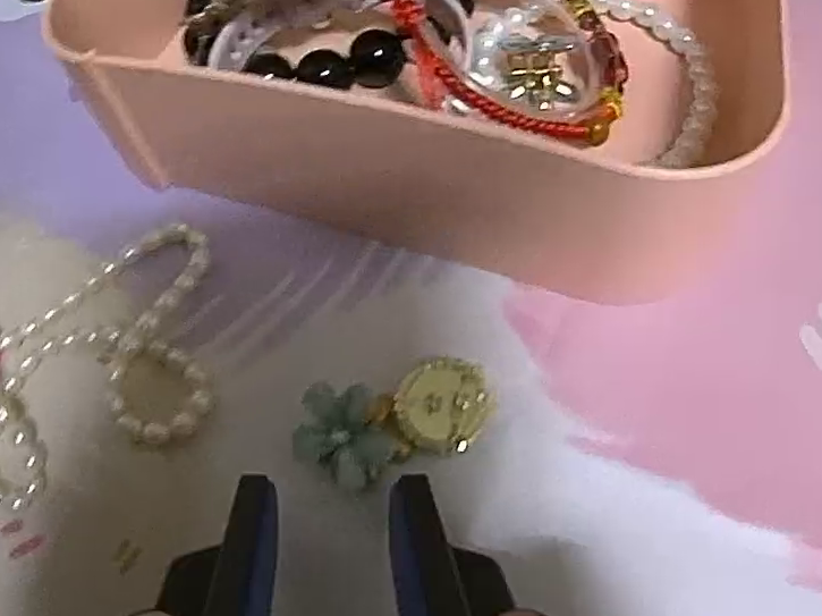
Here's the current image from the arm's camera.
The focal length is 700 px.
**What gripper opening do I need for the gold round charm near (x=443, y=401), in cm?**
It's about 1.9cm across.

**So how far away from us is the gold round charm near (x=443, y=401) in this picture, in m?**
The gold round charm near (x=443, y=401) sits about 0.138m away.

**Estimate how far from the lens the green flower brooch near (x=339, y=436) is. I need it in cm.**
I'd estimate 14.1cm.

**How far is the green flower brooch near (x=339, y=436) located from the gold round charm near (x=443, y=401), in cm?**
They're about 2.3cm apart.

